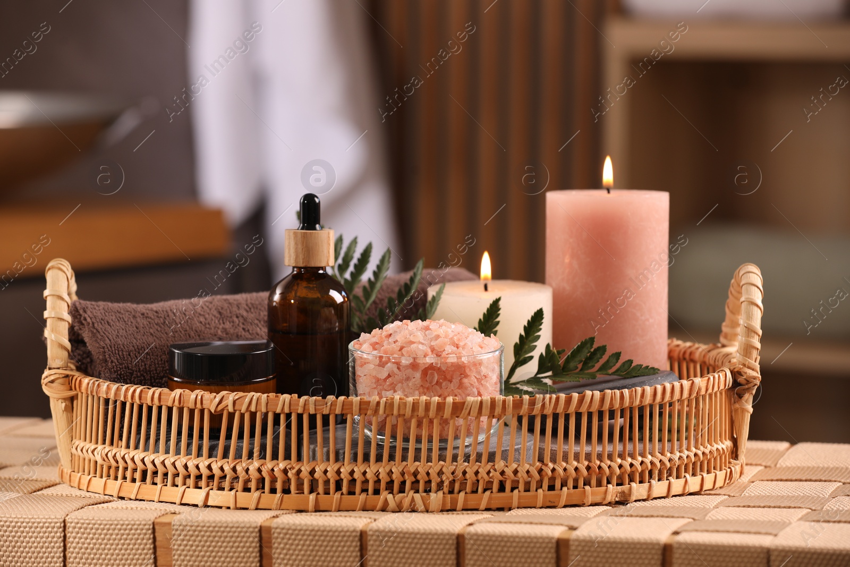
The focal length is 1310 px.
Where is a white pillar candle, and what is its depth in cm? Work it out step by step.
Position in the image: (512, 310)
Edges: (428, 289), (551, 327)
Span in the image = √((551 − 428)² + (327 − 289)²) = 129 px
Actual span ≈ 6.6 cm
Depth = focal length × actual span / span in the image = 1310 × 6.6 / 129 = 67.0 cm
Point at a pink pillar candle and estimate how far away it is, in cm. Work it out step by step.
Position in the image: (610, 270)
Edges: (593, 191), (627, 357)
Span in the image = √((627 − 593)² + (357 − 191)²) = 169 px
Actual span ≈ 8.9 cm
Depth = focal length × actual span / span in the image = 1310 × 8.9 / 169 = 69.0 cm
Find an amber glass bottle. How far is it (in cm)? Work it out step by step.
Position in the image: (309, 313)
Edges: (308, 194), (311, 395)
Span in the image = √((311 − 308)² + (395 − 194)²) = 201 px
Actual span ≈ 10.0 cm
Depth = focal length × actual span / span in the image = 1310 × 10.0 / 201 = 65.2 cm
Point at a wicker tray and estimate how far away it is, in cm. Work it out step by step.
Position in the image: (414, 473)
Edges: (57, 438), (746, 428)
Span in the image = √((746 − 57)² + (438 − 428)²) = 689 px
Actual span ≈ 31.8 cm
Depth = focal length × actual span / span in the image = 1310 × 31.8 / 689 = 60.5 cm
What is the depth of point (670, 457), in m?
0.62
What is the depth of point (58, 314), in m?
0.63
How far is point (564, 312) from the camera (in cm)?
69.6
